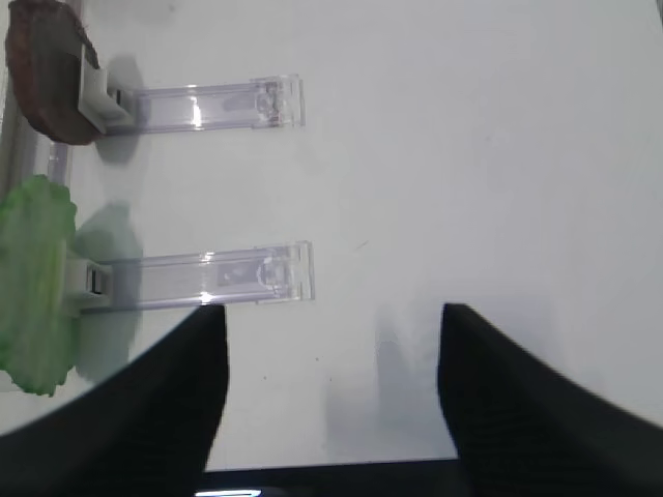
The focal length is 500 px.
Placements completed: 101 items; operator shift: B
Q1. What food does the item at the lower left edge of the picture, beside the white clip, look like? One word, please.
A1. Lettuce

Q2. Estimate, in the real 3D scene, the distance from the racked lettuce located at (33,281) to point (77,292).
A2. 30 mm

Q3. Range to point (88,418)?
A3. 71 mm

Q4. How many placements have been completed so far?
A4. 101 items

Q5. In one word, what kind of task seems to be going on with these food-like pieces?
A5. Sorting

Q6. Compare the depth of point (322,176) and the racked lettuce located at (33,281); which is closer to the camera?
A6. the racked lettuce located at (33,281)

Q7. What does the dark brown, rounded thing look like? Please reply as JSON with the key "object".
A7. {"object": "burger patty"}

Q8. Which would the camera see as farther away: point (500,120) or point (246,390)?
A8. point (500,120)

